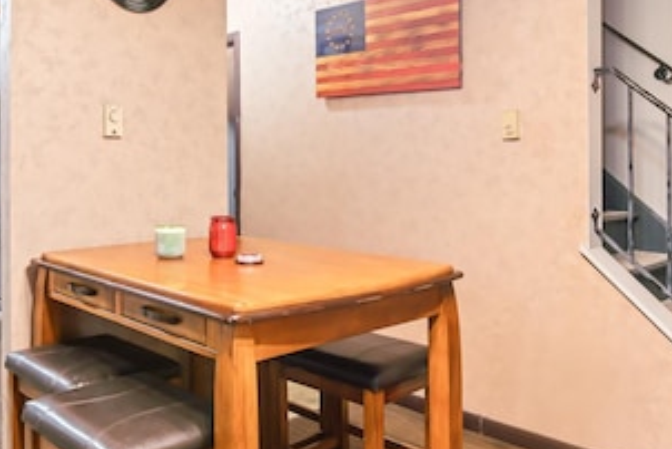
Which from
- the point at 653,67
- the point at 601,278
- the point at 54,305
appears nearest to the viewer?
the point at 54,305

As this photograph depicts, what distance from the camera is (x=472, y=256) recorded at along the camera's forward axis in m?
3.05

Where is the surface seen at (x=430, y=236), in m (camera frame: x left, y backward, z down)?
(-0.43, -3.19, 0.05)

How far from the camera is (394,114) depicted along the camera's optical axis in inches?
130

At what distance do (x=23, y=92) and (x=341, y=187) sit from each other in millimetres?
1825

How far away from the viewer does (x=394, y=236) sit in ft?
10.9

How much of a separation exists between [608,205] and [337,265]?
1.95 m

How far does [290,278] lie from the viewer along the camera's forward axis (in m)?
1.66

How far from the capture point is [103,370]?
5.84ft

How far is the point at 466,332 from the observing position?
3099 millimetres

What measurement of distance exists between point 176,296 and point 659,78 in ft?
8.45

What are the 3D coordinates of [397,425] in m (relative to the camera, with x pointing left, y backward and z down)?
(-0.26, -3.06, 0.92)

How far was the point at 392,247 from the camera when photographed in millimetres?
3328

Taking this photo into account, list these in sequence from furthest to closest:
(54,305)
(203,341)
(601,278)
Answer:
(601,278) > (54,305) > (203,341)

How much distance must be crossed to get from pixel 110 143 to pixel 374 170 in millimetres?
1464

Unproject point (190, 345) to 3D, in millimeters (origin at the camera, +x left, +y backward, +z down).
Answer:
(342, -1475, 279)

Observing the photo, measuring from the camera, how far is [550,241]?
2.80 meters

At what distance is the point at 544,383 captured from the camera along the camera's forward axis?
2.86 metres

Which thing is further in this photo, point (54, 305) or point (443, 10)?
point (443, 10)

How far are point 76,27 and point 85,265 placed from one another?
95 centimetres

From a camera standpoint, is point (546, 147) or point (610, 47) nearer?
point (546, 147)

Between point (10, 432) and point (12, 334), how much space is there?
33 centimetres
